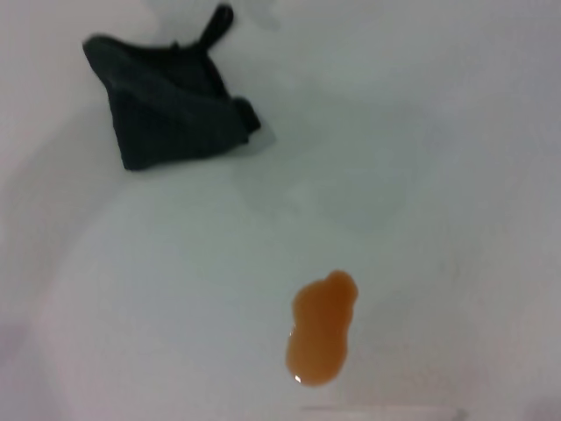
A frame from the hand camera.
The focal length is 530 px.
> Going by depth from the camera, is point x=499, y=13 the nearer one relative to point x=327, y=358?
No
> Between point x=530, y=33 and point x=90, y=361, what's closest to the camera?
Point x=90, y=361
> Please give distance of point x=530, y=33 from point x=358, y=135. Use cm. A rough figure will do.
16 cm
